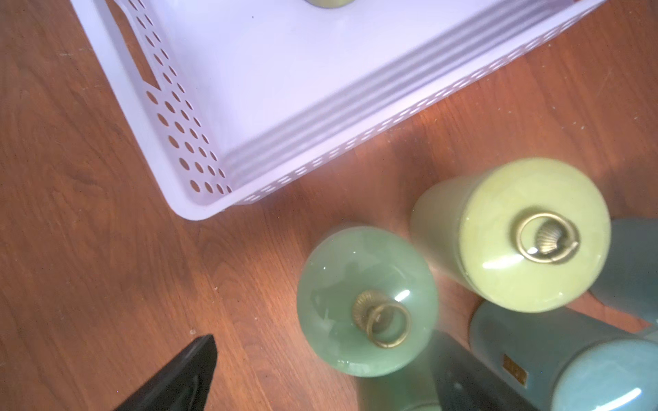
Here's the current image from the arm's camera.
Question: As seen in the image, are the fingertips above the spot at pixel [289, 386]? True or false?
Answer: True

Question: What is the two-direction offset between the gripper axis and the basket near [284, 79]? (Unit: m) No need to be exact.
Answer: Left 0.04 m, then up 0.09 m

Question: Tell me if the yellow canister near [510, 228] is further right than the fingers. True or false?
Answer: True

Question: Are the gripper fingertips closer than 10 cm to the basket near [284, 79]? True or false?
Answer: False

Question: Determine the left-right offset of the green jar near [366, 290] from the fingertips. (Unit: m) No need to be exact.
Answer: Right 0.02 m

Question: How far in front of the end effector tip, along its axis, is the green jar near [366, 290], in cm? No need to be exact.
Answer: Roughly 3 cm

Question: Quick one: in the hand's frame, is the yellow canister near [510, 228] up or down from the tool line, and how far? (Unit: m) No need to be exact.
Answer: Up 0.03 m

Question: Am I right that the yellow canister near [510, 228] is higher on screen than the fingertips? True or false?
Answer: True

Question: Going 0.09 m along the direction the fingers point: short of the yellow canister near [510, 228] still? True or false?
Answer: False

